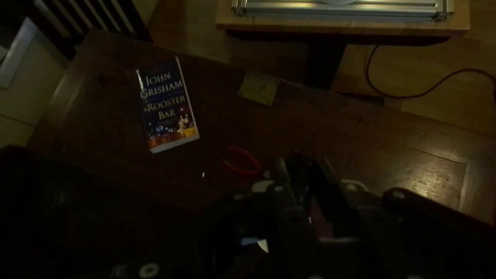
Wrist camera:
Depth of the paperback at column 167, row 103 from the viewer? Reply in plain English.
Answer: It's about 60.6 cm away.
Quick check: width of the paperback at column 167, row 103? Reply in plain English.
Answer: Probably around 10.4 cm.
